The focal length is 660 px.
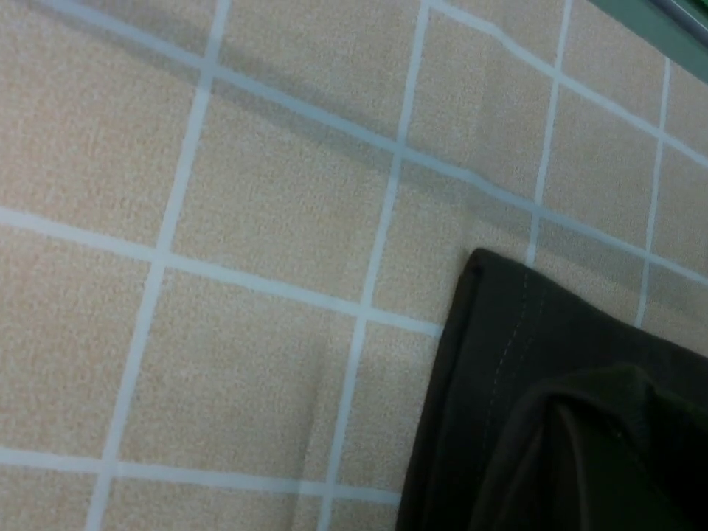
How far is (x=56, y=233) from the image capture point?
11.9 centimetres

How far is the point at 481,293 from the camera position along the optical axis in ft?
0.559

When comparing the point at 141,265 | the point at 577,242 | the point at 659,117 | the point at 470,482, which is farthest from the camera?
the point at 659,117

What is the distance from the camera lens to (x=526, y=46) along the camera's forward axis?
0.188 metres

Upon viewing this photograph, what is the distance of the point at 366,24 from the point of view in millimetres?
159

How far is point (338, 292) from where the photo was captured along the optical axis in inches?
5.91

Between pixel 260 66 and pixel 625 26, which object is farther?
pixel 625 26

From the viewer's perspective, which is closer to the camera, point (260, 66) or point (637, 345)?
point (260, 66)

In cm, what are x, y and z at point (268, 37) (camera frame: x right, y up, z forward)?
(-1.8, 4.9, 14.4)

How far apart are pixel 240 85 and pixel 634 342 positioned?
0.140 meters

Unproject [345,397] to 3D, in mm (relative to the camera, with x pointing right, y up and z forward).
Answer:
(-2, -30, 149)

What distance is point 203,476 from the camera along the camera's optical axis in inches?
5.16

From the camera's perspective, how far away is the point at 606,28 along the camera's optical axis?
20.8 cm

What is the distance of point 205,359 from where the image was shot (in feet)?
0.435

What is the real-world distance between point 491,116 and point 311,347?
0.081 m

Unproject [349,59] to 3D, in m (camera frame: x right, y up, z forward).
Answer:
(-0.001, 0.048, 0.155)

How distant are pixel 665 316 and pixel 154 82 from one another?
0.171 meters

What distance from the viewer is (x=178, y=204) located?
5.17 inches

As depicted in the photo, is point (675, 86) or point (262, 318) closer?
point (262, 318)

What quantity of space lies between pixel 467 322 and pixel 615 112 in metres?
0.090

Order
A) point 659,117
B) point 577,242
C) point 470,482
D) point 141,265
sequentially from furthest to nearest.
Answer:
point 659,117 → point 577,242 → point 470,482 → point 141,265

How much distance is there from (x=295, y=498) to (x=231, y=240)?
5.6 cm

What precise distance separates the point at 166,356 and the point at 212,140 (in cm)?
4.4
